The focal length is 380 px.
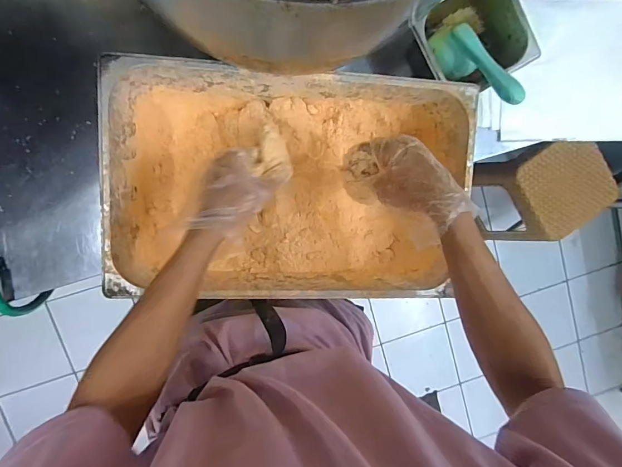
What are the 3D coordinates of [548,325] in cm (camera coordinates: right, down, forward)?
(123.6, 47.6, 195.0)

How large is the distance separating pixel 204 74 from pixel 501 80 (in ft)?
1.459

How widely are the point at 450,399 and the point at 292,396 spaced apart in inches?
63.67

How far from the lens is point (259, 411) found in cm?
33.6

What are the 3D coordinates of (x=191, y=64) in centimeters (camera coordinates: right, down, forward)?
(-15.9, -22.4, 49.9)

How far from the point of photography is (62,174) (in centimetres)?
63.1

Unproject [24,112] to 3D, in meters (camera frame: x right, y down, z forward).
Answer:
(-0.462, -0.195, 0.606)

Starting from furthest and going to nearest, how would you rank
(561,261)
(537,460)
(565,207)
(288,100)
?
(561,261)
(565,207)
(288,100)
(537,460)

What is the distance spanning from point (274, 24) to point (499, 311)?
1.359 feet

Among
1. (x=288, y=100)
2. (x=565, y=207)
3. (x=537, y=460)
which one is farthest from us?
(x=565, y=207)

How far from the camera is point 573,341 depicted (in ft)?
6.142

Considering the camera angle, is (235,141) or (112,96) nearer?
(112,96)

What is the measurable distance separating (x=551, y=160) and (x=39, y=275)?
136.0 cm

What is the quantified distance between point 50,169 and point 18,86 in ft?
0.443

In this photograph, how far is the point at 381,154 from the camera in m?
0.460

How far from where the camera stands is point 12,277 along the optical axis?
2.077ft

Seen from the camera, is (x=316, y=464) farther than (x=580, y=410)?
No

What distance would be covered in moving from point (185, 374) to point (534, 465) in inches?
14.76

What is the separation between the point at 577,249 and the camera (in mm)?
1831

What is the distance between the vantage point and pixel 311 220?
616 mm

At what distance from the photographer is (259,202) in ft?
1.557

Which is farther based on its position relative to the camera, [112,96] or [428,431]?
[112,96]

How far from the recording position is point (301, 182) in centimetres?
60.0
